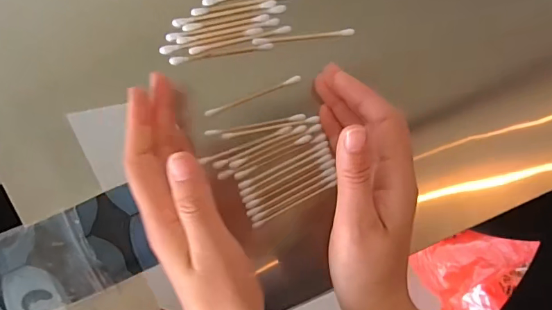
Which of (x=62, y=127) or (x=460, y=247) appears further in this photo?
(x=460, y=247)

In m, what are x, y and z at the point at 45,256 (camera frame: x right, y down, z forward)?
(-0.159, 0.070, 0.293)

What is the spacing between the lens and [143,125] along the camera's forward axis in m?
0.25

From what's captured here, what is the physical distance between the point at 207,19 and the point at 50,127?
13.1 cm

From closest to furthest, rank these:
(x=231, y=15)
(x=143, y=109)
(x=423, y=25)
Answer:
1. (x=143, y=109)
2. (x=231, y=15)
3. (x=423, y=25)

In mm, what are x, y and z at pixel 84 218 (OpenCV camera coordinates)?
(-132, 44, 293)

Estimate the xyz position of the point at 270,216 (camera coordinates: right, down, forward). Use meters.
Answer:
(-0.004, 0.044, 0.302)

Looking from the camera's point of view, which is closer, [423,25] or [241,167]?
[241,167]

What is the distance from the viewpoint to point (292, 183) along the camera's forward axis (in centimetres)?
30.2

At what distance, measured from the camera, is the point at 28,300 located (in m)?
0.30

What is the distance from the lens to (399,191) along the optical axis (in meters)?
0.23

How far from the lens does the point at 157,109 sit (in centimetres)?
25.6

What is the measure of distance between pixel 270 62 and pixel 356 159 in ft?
1.41

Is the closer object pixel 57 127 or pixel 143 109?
pixel 143 109

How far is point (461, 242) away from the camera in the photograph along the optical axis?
22.85 inches

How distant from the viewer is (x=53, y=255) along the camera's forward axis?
0.961ft

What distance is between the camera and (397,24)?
0.59 metres

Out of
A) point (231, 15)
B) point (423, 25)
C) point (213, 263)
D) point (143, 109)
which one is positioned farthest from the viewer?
point (423, 25)

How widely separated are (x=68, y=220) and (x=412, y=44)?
1.603 ft

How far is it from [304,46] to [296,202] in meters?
0.38

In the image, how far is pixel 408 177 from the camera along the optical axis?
0.780 feet

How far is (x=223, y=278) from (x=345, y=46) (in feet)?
1.57

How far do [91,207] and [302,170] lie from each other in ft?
0.49
